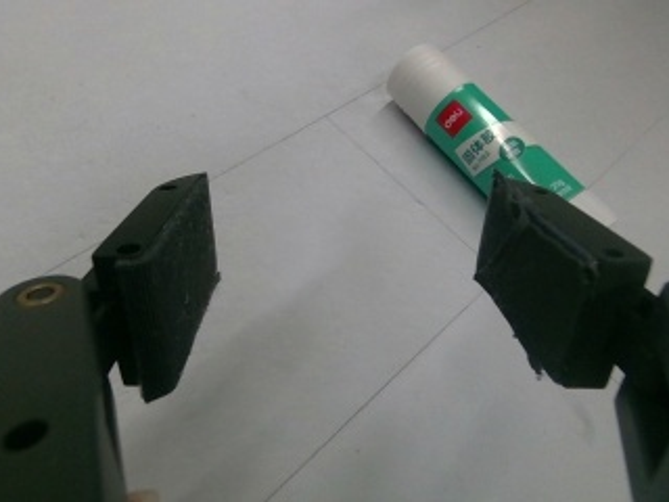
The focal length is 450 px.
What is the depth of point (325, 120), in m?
0.18
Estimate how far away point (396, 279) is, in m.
0.15
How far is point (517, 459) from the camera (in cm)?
12.7
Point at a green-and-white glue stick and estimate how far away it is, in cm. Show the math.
Pixel: (488, 145)
Opposite edges: (471, 178), (519, 126)
Apparent size = sqrt((519 - 471)**2 + (178 - 126)**2) = 71 px
Physical size ~ 2.4 cm
Distance from the camera = focal length * physical size / apparent size = 450 * 2.4 / 71 = 15.2 cm
